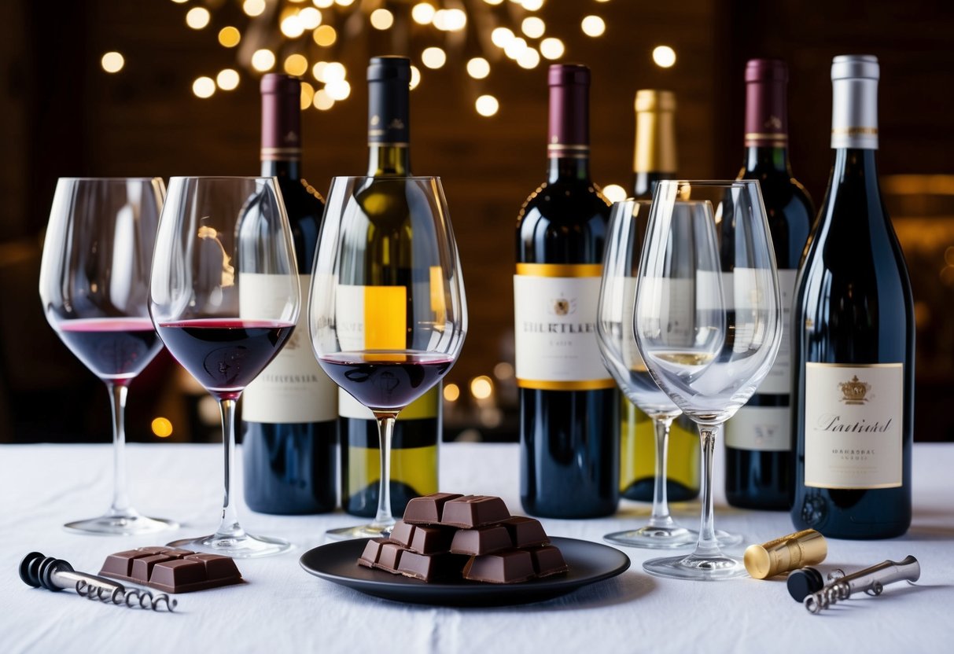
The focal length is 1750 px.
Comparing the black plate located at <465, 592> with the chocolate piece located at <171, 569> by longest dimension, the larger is the black plate.
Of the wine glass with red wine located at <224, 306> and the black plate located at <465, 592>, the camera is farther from the wine glass with red wine.
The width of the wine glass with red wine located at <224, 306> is 3.7 in.
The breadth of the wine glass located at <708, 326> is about 3.4 in.
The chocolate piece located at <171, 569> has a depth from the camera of 38.6 in.
